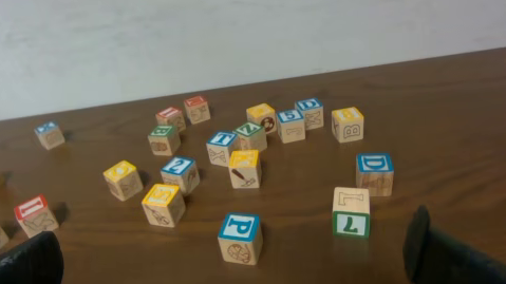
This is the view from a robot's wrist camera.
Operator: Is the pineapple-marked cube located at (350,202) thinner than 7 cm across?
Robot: yes
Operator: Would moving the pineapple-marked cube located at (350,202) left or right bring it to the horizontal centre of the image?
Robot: left
